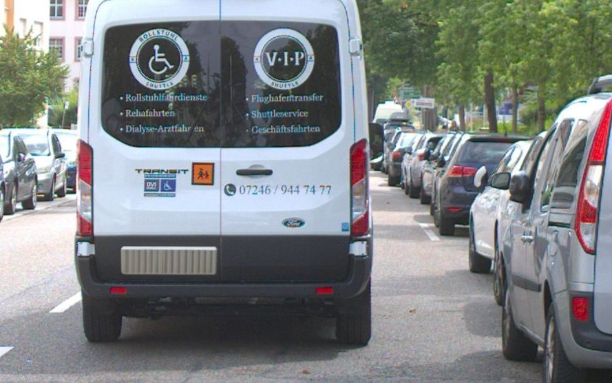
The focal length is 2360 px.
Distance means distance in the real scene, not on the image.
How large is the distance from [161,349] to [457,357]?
77.7 inches

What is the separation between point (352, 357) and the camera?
1557 centimetres

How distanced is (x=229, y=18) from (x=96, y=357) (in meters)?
2.38

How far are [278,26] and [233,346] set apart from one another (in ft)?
7.93

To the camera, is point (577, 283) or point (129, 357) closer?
point (577, 283)

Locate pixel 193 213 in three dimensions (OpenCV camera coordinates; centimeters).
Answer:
(-71, 14, 1496)

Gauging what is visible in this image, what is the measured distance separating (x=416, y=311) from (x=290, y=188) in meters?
4.61

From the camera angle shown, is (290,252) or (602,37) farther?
(602,37)

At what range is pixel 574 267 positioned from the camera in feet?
42.8

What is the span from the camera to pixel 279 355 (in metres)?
15.6

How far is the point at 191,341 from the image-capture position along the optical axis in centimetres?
1640

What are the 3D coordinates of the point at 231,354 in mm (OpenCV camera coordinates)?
(-487, 1055, 15408)

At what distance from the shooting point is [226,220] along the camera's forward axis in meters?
15.0

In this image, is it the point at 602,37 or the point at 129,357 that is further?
the point at 602,37

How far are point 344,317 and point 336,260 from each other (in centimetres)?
127

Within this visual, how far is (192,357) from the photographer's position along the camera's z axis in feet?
50.5

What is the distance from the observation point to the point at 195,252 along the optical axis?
14934 millimetres

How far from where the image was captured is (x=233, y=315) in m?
16.1

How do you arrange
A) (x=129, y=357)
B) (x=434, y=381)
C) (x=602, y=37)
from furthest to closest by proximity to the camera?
(x=602, y=37), (x=129, y=357), (x=434, y=381)

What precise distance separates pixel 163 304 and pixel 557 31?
60.1 meters

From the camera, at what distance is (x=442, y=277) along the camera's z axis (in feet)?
78.4

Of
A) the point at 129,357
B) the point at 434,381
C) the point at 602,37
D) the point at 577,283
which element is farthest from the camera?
the point at 602,37

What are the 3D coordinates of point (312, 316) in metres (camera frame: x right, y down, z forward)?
(0.04, 0.84, 16.03)
